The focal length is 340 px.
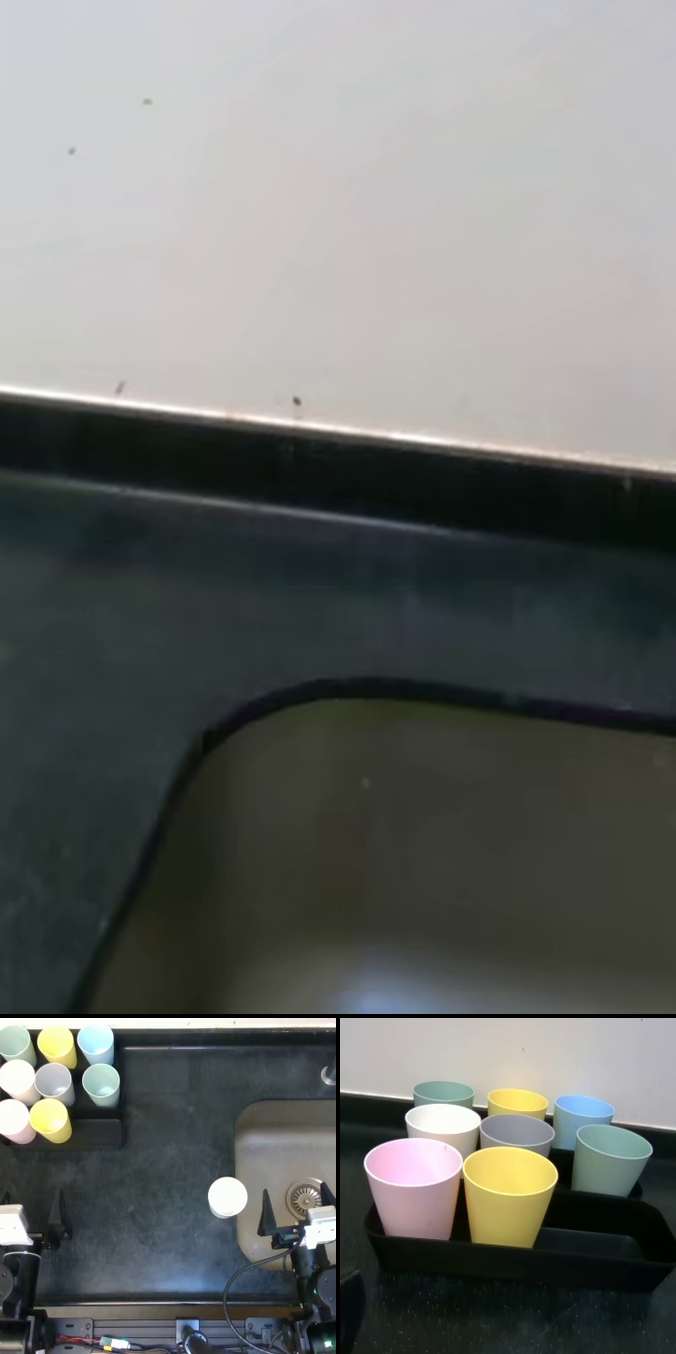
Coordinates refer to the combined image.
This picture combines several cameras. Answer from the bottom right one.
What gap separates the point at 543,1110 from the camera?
40.5 centimetres

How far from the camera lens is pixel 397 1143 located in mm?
276

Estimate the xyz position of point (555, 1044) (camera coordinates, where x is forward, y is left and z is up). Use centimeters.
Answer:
(43.5, -6.1, 18.3)

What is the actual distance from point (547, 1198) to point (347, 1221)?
20.3 centimetres

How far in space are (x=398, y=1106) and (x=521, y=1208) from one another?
317 millimetres

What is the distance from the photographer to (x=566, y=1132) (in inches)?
16.04

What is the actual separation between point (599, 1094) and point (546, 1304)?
1.032 feet

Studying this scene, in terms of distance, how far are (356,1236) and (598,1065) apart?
361 mm

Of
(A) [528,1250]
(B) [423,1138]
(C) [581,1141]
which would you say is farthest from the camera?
(C) [581,1141]

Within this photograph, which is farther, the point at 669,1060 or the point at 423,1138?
the point at 669,1060

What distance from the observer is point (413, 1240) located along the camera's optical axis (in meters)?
0.26

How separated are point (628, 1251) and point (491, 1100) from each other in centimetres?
23.9

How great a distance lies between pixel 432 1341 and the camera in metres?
0.23

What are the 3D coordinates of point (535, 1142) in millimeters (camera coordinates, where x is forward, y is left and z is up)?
(357, -30, 46)

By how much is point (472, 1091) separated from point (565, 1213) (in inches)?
7.80

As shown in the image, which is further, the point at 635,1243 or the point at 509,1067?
the point at 509,1067

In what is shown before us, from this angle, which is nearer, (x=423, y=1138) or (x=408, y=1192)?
(x=408, y=1192)

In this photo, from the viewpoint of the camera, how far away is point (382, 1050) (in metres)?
0.45

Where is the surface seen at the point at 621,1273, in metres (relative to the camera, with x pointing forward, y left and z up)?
(0.270, -0.092, -0.070)

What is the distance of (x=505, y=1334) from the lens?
0.793 feet

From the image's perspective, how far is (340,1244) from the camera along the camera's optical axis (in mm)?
300

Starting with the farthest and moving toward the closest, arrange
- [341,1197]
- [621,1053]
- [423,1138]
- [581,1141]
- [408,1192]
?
[621,1053] → [341,1197] → [581,1141] → [423,1138] → [408,1192]

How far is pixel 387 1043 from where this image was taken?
446 mm
